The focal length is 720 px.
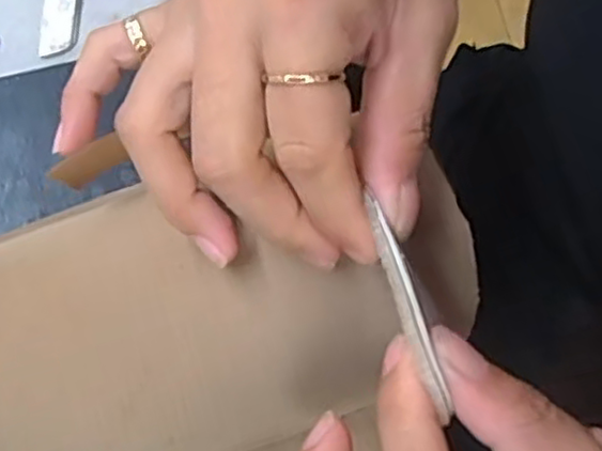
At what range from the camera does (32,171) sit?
349mm

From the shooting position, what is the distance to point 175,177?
20.0 centimetres

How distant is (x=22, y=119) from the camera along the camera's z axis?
0.355 m

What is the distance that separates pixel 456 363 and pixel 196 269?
0.081m

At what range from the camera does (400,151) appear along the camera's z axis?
0.648ft

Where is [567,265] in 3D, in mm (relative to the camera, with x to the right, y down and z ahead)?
(105, 15, 314)

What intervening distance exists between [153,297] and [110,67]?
0.073m

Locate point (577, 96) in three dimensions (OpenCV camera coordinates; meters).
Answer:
(0.097, -0.047, 0.275)

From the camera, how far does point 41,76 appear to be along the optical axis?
0.365m

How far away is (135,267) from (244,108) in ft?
0.231

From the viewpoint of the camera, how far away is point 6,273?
0.230 meters

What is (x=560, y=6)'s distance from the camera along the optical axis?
27.4cm

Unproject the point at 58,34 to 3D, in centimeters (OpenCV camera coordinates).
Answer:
(-13.9, -10.9, 39.0)

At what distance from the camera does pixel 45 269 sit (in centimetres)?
22.7

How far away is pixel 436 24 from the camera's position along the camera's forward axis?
0.195 metres
